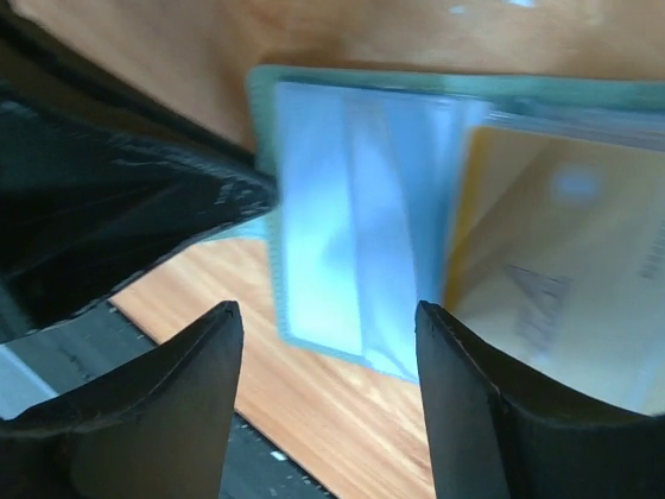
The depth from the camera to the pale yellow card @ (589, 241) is 0.126 m.
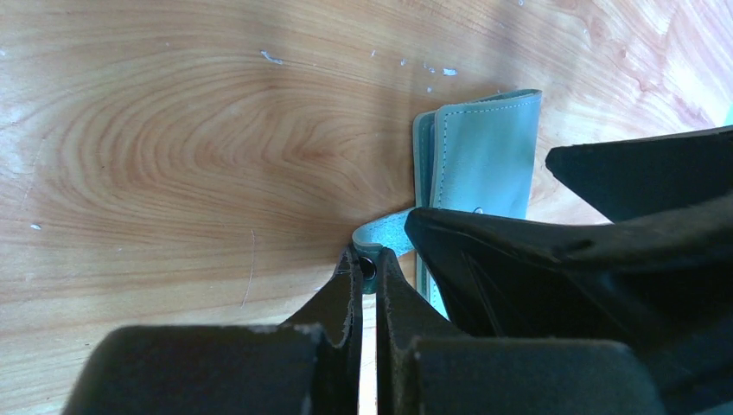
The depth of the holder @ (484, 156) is 0.156 m.
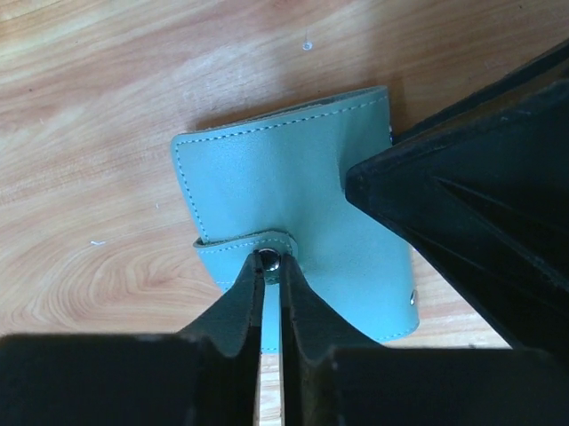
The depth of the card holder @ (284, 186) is 0.134 m.
